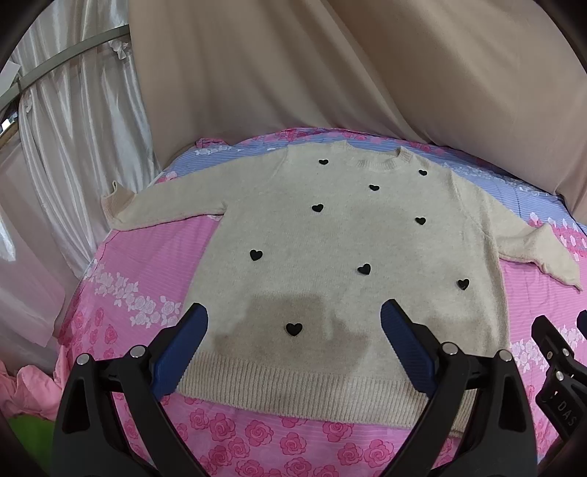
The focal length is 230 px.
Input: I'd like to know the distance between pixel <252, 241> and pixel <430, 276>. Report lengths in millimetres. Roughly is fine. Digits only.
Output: 270
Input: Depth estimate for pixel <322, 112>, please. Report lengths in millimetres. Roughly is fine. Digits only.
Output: 538
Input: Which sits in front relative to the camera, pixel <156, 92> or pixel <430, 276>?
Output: pixel <430, 276>
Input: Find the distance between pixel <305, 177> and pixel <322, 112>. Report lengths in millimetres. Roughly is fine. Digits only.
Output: 254
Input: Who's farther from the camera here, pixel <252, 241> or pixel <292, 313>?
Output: pixel <252, 241>
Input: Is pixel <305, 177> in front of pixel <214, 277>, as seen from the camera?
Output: no
